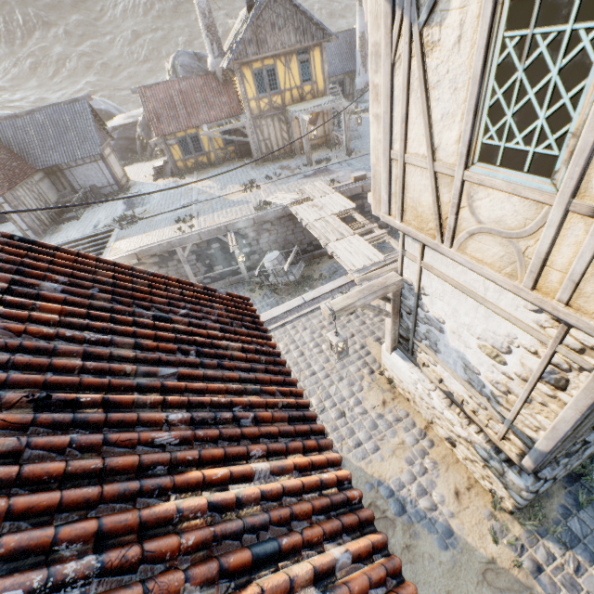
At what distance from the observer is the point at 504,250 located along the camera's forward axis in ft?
10.0

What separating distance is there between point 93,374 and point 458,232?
13.3 ft

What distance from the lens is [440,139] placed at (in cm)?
321

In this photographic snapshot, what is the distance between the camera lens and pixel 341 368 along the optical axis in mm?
7535

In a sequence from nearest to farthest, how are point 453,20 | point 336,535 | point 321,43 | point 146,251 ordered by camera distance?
1. point 336,535
2. point 453,20
3. point 146,251
4. point 321,43

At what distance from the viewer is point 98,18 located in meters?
75.9

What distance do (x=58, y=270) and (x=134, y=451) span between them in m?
2.43

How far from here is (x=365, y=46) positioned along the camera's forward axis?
2769 cm

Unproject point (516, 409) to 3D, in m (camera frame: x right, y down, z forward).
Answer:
(3.00, 1.54, 4.05)

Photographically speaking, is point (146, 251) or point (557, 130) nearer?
point (557, 130)

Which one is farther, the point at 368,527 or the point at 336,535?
the point at 368,527

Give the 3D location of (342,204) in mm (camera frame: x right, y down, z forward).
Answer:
(2146, -4314, 13875)

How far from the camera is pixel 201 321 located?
4.11 m

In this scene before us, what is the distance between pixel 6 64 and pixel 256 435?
105 m

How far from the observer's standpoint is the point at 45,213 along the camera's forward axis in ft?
62.8

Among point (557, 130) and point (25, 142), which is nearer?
point (557, 130)

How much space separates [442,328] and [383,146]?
2938 millimetres

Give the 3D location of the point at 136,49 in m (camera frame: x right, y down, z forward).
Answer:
(-35.98, -55.59, 66.75)

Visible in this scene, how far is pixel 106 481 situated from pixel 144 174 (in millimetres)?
29200

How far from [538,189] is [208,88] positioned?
25.9 metres

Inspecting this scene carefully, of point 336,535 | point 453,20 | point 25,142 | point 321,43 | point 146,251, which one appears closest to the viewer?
point 336,535

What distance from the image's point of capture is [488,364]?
423cm

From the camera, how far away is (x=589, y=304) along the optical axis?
100 inches
